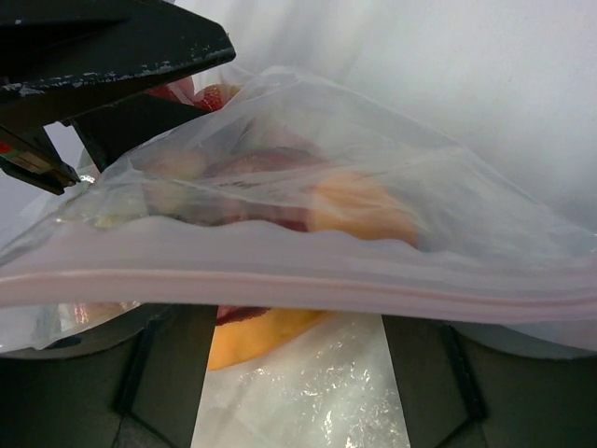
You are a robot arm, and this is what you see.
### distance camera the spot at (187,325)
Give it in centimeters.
10.9

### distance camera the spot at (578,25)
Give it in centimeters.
12.1

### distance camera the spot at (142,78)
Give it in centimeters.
12.1

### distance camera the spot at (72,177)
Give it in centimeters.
18.4

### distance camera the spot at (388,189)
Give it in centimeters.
15.1

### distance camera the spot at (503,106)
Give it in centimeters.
13.3

